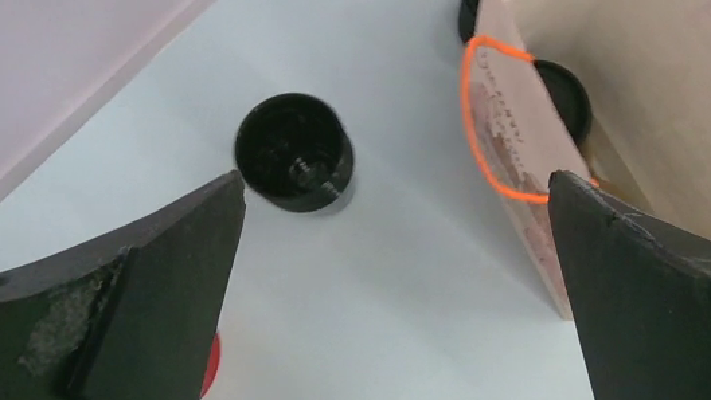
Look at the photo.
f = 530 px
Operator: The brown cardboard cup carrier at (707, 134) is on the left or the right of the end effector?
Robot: right
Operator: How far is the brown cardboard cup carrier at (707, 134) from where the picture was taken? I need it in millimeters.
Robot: 361 mm
